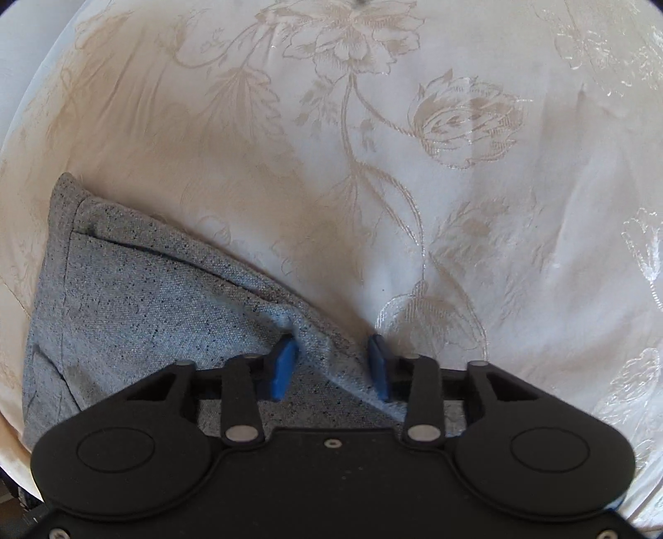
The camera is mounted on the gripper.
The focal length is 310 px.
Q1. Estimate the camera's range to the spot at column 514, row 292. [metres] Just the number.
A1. 0.119

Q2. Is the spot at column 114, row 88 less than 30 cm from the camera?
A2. Yes.

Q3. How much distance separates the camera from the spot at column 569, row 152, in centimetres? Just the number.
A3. 11.0

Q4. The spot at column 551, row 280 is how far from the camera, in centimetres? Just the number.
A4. 11.5

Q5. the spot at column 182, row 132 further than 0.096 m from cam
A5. Yes.

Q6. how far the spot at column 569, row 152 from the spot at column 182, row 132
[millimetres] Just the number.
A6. 201

